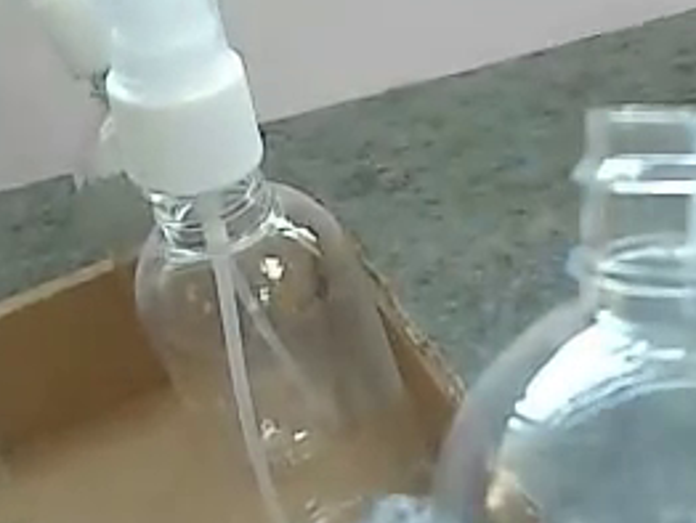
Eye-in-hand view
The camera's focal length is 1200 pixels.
What distance separates pixel 104,309 from the camera (centimeters)? Format: JSON

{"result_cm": 32.2}

How far into the scene is pixel 251,171, counting from the camera (centimeters)? Format: JSON

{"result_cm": 20.7}

Pixel 88,27 and pixel 104,420: how much farther off is the second one (centimeters)? Format: JSON

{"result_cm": 8.6}

How far apart, point to point, are pixel 104,420 and pixel 397,187 (centimeters)? Format: JSON

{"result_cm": 12.5}

